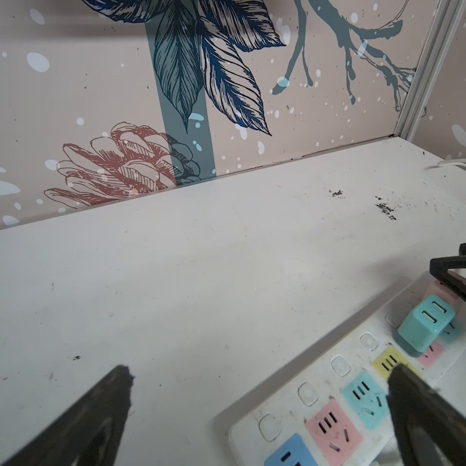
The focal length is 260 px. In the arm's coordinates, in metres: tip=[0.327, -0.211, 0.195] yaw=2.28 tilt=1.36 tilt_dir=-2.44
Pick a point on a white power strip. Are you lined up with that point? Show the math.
White power strip: pixel (268, 428)
Where the gripper would land, going straight down: below the image
Error right in the image ~ 0.016 m
Error up in the image ~ 0.028 m
Image right, in the arm's axes = (cos(yaw), sin(yaw)) = (cos(2.28), sin(2.28)) = (-0.651, 0.759)
Image up, in the arm's axes = (-sin(yaw), cos(yaw)) = (-0.759, -0.651)
Move = error right * image right + error up * image up = 0.016 * (-0.651, 0.759) + 0.028 * (-0.759, -0.651) = (-0.032, -0.006) m
New position = tip + move = (0.327, -0.211) + (-0.032, -0.006) = (0.295, -0.217) m
Length of the move = sqrt((-0.032)**2 + (-0.006)**2) = 0.033 m
Lined up (within 0.02 m)? 0.033 >= 0.02, so no
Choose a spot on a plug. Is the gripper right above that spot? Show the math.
Plug: pixel (426, 321)
Where the gripper would land, going straight down: below the image
Error right in the image ~ 0.159 m
Error up in the image ~ 0.092 m
Image right, in the arm's axes = (cos(yaw), sin(yaw)) = (cos(2.28), sin(2.28)) = (-0.651, 0.759)
Image up, in the arm's axes = (-sin(yaw), cos(yaw)) = (-0.759, -0.651)
Move = error right * image right + error up * image up = 0.159 * (-0.651, 0.759) + 0.092 * (-0.759, -0.651) = (-0.173, 0.061) m
New position = tip + move = (0.327, -0.211) + (-0.173, 0.061) = (0.154, -0.150) m
Length of the move = sqrt((-0.173)**2 + 0.061**2) = 0.183 m
Lined up (within 0.02 m)? 0.183 >= 0.02, so no
